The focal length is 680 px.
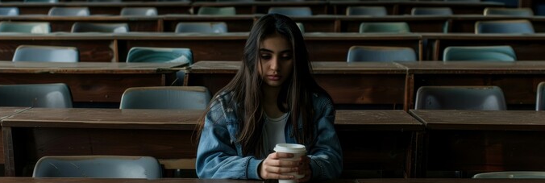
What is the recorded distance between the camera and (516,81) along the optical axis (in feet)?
12.2

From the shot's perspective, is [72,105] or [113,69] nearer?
[72,105]

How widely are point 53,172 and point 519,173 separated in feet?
4.26

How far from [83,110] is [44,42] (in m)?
2.54

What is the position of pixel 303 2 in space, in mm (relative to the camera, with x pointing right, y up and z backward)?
(376, 1073, -8256)

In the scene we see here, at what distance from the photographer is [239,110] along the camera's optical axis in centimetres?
200

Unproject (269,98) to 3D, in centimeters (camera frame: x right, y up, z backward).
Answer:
(-1, -2, -205)

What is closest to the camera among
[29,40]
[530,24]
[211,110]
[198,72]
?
[211,110]

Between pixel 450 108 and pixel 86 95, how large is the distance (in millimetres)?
1967

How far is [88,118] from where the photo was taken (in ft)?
8.07

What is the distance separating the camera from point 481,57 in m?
4.34

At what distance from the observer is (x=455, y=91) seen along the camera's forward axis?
3.06m

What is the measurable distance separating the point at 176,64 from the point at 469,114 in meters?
1.81

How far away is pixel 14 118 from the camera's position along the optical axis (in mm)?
2435

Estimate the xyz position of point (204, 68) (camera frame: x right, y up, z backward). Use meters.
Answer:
(-0.36, 0.12, -3.59)

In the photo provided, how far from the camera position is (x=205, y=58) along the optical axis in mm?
4977

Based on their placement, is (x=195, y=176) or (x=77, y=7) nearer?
(x=195, y=176)

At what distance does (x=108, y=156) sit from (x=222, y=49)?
9.89ft

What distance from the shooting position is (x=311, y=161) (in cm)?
176

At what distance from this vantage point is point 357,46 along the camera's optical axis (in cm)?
447

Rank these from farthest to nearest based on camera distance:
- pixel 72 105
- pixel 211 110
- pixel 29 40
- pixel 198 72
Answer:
pixel 29 40, pixel 198 72, pixel 72 105, pixel 211 110

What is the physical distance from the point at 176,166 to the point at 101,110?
1.21 ft
